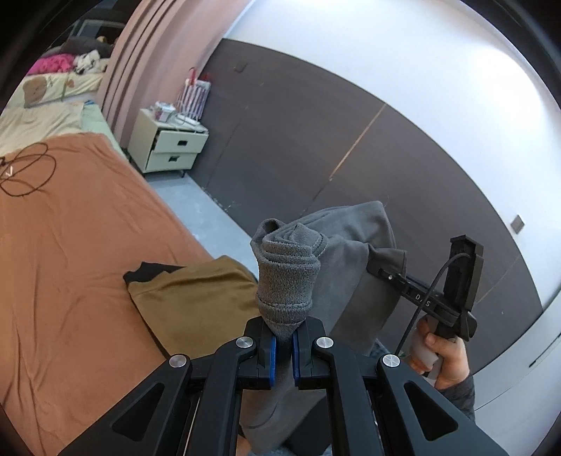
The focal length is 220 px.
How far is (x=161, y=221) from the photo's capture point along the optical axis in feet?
1.588

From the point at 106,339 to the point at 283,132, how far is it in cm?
119.5

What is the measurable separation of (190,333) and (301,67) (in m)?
1.318

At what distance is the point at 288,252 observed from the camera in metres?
0.092

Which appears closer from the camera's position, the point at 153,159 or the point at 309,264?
the point at 309,264

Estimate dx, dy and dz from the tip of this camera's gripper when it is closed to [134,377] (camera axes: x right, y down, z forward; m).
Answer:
(-0.222, 0.169, 0.091)

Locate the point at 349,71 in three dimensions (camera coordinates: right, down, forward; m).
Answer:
(0.355, -0.898, 0.830)

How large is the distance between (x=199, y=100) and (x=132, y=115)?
481mm

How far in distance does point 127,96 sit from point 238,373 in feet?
5.108

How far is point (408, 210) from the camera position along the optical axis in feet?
3.061

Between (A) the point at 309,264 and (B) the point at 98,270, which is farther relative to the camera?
(B) the point at 98,270

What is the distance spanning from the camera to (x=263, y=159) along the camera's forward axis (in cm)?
119.9

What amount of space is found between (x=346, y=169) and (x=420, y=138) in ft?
1.396

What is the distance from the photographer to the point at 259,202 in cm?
129.1

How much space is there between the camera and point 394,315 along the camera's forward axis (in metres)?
1.095

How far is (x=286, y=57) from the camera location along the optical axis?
93.0 cm

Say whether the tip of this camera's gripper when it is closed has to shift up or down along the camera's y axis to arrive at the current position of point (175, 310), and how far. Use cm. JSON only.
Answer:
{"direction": "down", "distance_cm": 7.6}

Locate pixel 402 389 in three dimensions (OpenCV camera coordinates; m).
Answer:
(0.038, 0.046, 0.048)

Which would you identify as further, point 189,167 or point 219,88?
point 189,167

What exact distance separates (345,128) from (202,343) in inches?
42.47

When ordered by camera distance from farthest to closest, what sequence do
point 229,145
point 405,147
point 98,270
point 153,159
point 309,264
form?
point 229,145
point 153,159
point 405,147
point 98,270
point 309,264

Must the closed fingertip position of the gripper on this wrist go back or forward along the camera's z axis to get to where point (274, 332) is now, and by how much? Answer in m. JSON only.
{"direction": "back", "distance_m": 0.043}

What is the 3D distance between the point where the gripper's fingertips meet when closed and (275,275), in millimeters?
47

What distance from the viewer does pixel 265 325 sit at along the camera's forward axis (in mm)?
90

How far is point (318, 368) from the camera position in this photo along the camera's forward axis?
68 mm

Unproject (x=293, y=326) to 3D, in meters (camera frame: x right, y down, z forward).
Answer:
(0.005, 0.036, 0.089)

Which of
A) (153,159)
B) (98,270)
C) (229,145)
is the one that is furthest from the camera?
(229,145)
